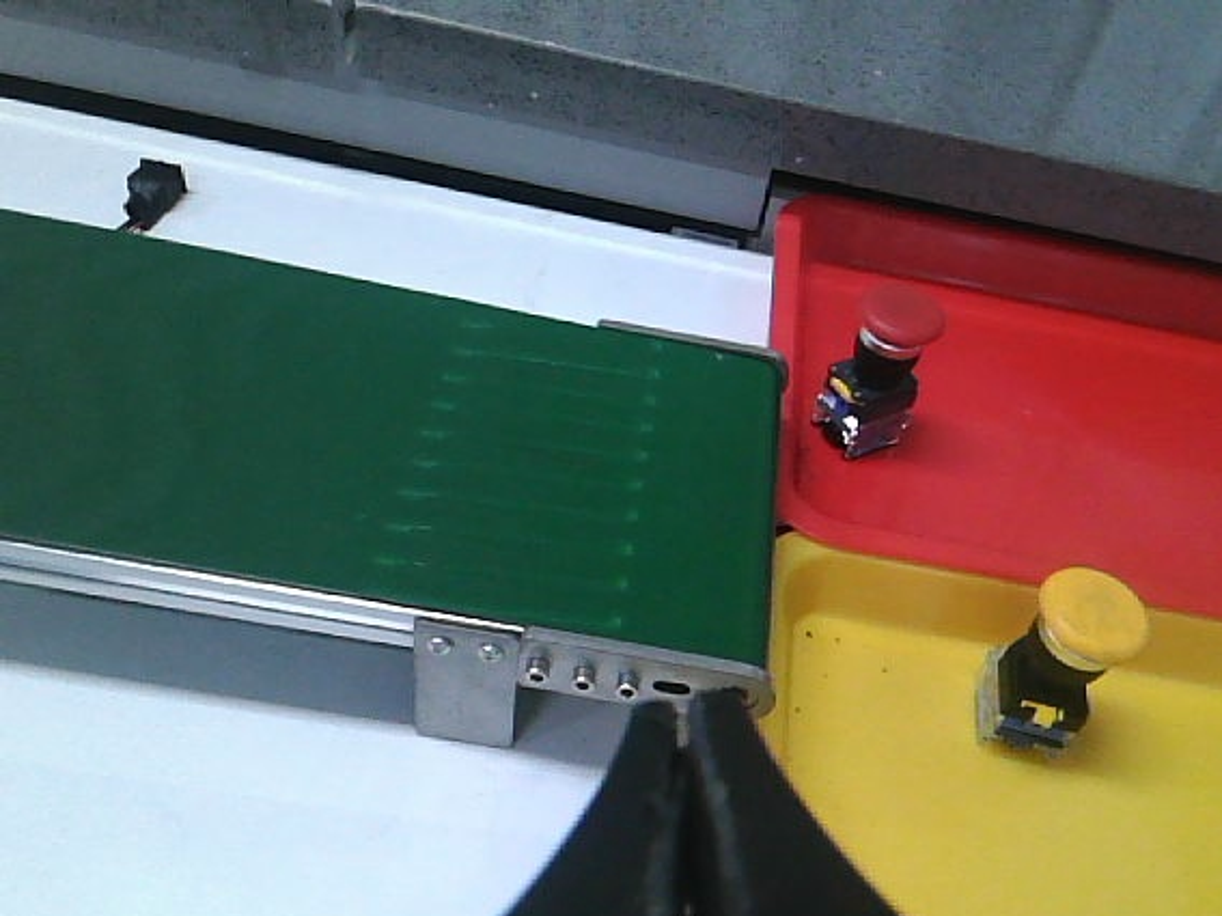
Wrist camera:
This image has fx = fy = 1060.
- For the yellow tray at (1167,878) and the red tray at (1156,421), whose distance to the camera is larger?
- the red tray
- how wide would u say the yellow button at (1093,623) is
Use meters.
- 0.036 m
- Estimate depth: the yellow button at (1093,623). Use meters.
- 0.355 m
